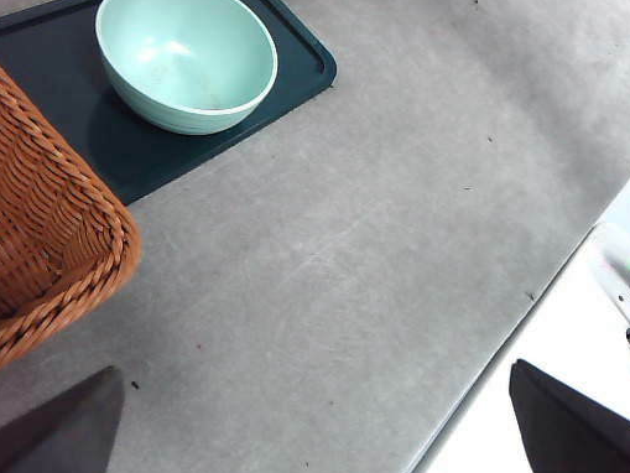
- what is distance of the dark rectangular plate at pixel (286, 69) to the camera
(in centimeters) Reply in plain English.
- The depth of the dark rectangular plate at pixel (286, 69) is 48.4 cm.
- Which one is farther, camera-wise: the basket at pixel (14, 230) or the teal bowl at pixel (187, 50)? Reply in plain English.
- Between the basket at pixel (14, 230) and the teal bowl at pixel (187, 50), the greater distance from the camera belongs to the teal bowl.
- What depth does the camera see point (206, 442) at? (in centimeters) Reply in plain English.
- Looking through the camera, point (206, 442) is about 32.6 cm away.
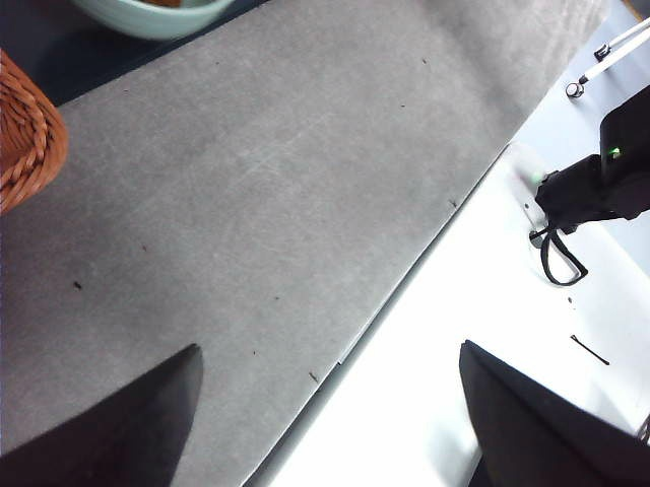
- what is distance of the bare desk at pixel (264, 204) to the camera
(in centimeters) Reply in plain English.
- The depth of the bare desk at pixel (264, 204) is 34.2 cm.
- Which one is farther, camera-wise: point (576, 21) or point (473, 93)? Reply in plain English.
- Between point (576, 21) and point (473, 93), the greater distance from the camera belongs to point (576, 21).
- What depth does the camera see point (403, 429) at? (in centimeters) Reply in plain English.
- Looking through the camera, point (403, 429) is about 33.8 cm away.
